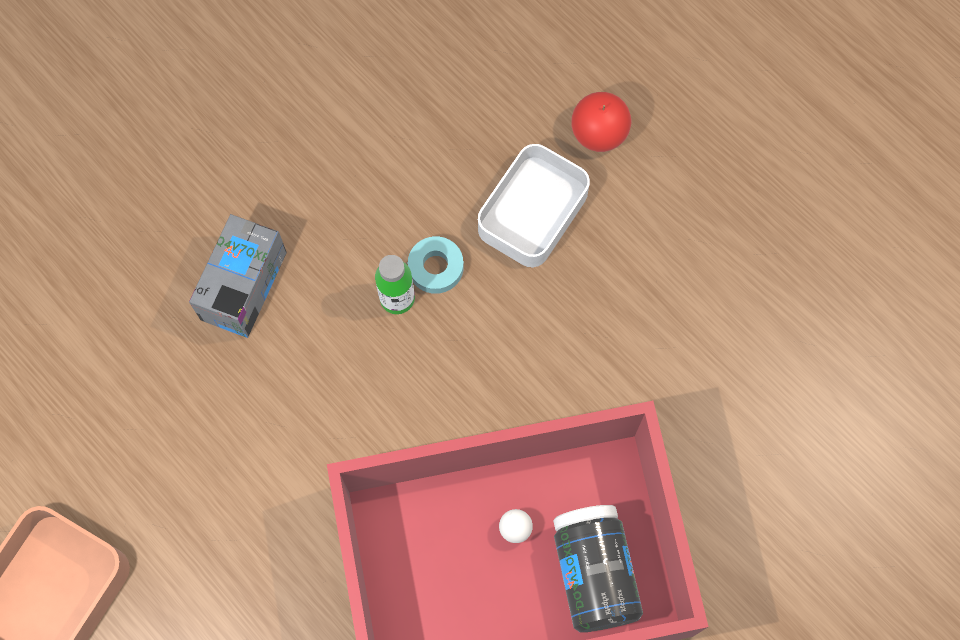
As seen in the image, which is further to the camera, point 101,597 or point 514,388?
point 514,388

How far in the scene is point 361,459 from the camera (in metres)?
1.581

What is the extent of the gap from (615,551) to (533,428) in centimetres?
16.8

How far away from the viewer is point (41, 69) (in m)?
1.867

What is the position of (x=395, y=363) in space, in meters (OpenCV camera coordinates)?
(-0.105, 0.054, 1.741)

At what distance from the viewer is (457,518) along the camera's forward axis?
167.8 cm

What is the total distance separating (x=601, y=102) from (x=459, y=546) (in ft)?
1.919

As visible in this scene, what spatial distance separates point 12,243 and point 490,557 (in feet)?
2.406

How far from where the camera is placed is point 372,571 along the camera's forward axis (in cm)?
165.9

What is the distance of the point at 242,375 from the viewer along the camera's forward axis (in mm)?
1737

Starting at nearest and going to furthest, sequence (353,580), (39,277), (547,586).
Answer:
(353,580), (547,586), (39,277)

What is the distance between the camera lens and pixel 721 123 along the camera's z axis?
1.839m

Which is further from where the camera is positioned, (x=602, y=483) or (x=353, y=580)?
(x=602, y=483)

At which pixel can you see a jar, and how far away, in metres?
(596,569), 1.578 metres

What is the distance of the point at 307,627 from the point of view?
164.2cm

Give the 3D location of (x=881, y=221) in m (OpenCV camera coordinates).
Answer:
(0.517, -0.127, 1.796)

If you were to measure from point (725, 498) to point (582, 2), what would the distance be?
69.8 centimetres

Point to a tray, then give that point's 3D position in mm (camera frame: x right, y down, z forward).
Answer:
[533, 205], at (69, -148, 1802)

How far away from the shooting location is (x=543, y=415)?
67.70 inches
